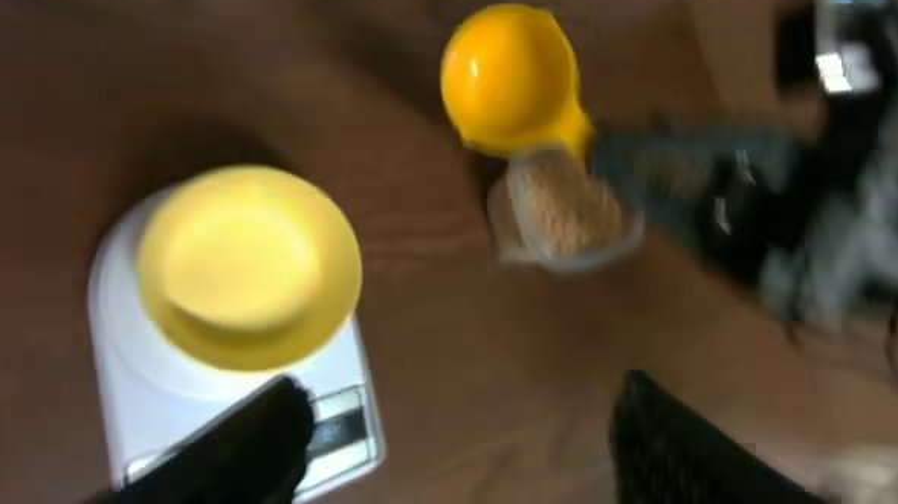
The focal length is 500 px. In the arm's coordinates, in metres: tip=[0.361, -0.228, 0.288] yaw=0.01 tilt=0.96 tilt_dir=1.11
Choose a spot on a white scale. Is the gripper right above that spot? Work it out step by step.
White scale: pixel (142, 411)
Going straight down, the gripper lands at: (217, 410)
Offset right in the picture ≈ -0.043 m
Offset up in the picture ≈ -0.003 m
Picture right, in the arm's axes = (cos(yaw), sin(yaw)) = (cos(0.01), sin(0.01)) = (1.000, 0.010)
Picture up, in the arm's axes = (-sin(yaw), cos(yaw)) = (-0.010, 1.000)
Move = offset right × picture right + offset up × picture up = -0.043 × (1.000, 0.010) + (-0.003) × (-0.010, 1.000) = (-0.043, -0.003) m
Goal = tip + move = (0.361, -0.228) + (-0.043, -0.003) = (0.318, -0.231) m
Distance to move = √((-0.043)² + (-0.003)²) = 0.043 m
Lined up (within 0.02 m)? 0.043 ≥ 0.02, so no
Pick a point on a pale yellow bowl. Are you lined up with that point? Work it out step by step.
Pale yellow bowl: pixel (249, 260)
Going straight down, the gripper lands at: (217, 410)
Offset right in the picture ≈ -0.004 m
Offset up in the picture ≈ 0.088 m
Picture right, in the arm's axes = (cos(yaw), sin(yaw)) = (cos(0.01), sin(0.01)) = (1.000, 0.010)
Picture up, in the arm's axes = (-sin(yaw), cos(yaw)) = (-0.010, 1.000)
Move = offset right × picture right + offset up × picture up = -0.004 × (1.000, 0.010) + 0.088 × (-0.010, 1.000) = (-0.005, 0.088) m
Goal = tip + move = (0.361, -0.228) + (-0.005, 0.088) = (0.356, -0.140) m
Distance to move = √((-0.005)² + 0.088²) = 0.088 m
Lined up (within 0.02 m)? 0.088 ≥ 0.02, so no
